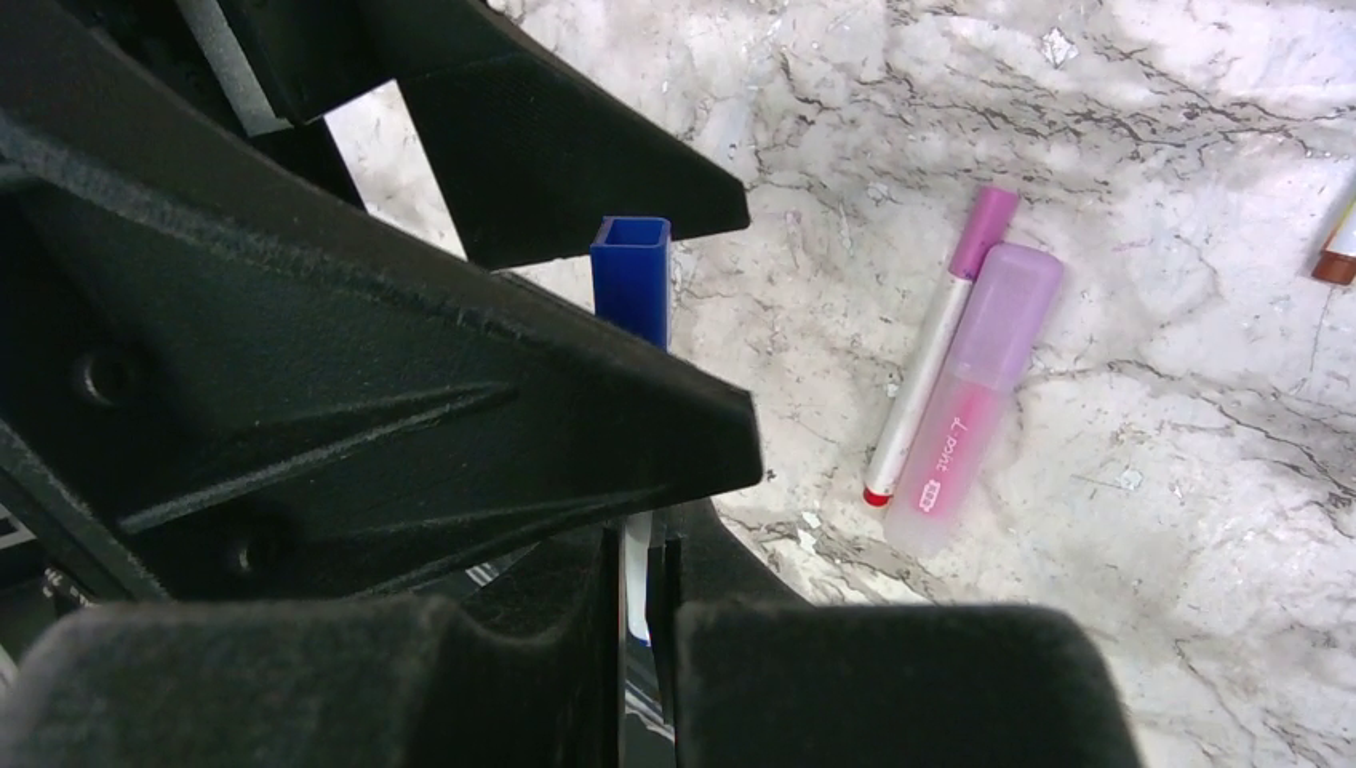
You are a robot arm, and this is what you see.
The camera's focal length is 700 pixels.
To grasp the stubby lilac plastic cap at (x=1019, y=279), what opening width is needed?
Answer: 0.9 inches
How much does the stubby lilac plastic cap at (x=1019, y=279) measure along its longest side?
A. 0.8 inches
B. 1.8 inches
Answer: B
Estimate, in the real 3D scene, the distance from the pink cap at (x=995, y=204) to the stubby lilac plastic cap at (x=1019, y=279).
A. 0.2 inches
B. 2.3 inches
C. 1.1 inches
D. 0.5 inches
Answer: C
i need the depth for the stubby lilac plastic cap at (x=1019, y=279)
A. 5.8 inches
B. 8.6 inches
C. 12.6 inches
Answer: B
